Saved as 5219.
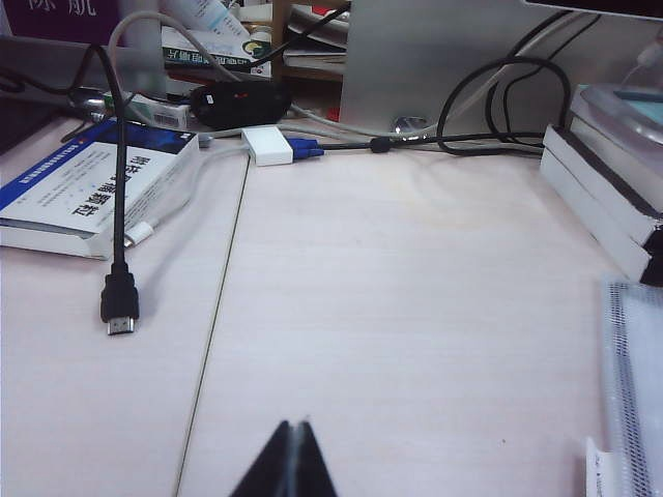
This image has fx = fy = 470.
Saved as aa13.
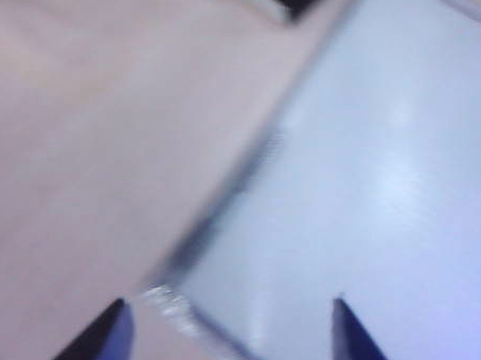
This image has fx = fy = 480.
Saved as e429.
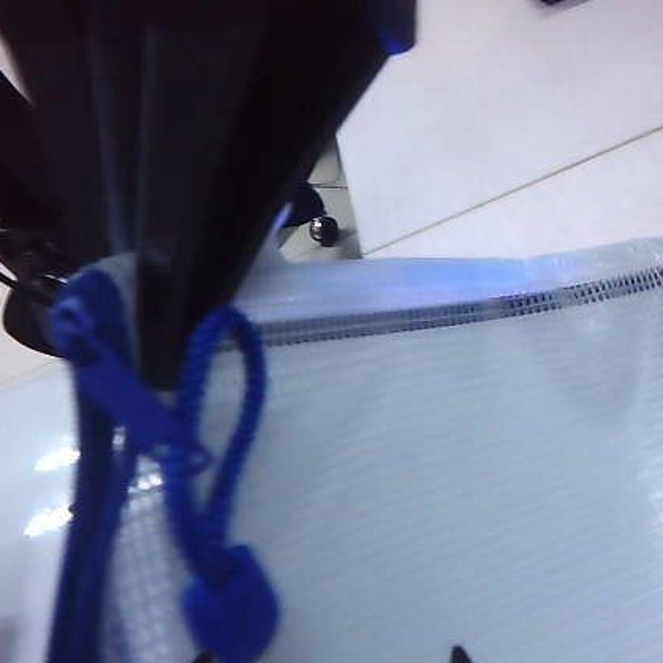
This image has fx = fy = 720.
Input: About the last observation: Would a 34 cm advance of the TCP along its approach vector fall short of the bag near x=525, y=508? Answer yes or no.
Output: no
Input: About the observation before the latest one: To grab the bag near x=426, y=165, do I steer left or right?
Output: right
